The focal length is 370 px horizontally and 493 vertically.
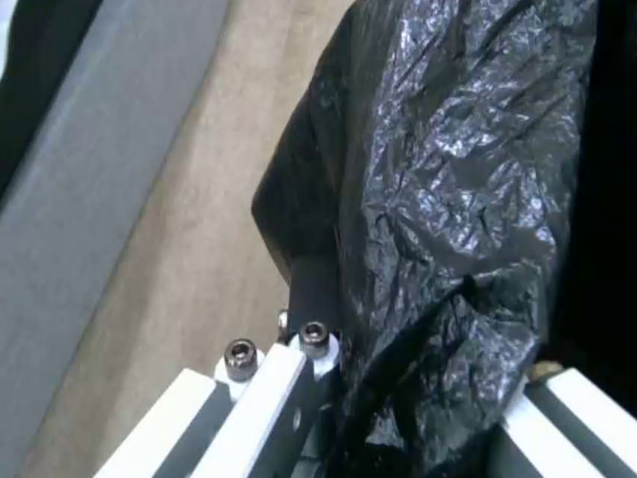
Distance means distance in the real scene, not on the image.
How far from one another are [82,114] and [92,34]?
0.221 ft

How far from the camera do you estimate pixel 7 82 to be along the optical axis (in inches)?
12.09

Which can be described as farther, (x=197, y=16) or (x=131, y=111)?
(x=197, y=16)

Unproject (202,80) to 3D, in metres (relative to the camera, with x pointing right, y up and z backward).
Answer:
(-0.197, 0.201, -0.619)

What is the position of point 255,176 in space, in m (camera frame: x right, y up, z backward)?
(-0.093, 0.069, -0.544)

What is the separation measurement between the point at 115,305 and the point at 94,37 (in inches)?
9.84

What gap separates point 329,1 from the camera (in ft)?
2.20

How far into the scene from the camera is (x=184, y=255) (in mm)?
505

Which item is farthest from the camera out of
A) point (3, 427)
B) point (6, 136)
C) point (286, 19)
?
point (286, 19)

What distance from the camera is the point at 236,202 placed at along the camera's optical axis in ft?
1.73

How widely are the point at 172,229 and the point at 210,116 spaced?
0.16 meters

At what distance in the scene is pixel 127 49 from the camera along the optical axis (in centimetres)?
44.0

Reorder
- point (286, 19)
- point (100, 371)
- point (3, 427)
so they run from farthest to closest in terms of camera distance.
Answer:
point (286, 19) → point (100, 371) → point (3, 427)

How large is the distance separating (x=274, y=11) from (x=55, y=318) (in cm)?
51.1

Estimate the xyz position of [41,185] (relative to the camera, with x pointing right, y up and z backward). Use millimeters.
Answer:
(-274, 40, -357)

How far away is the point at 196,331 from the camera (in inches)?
18.29

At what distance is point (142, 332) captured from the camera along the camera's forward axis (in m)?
0.47

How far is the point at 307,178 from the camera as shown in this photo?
13.0cm

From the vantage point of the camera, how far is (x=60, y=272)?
0.41 m

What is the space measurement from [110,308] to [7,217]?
0.18m

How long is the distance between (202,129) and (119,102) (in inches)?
5.95

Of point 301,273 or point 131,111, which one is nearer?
point 301,273

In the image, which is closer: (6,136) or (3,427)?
(6,136)
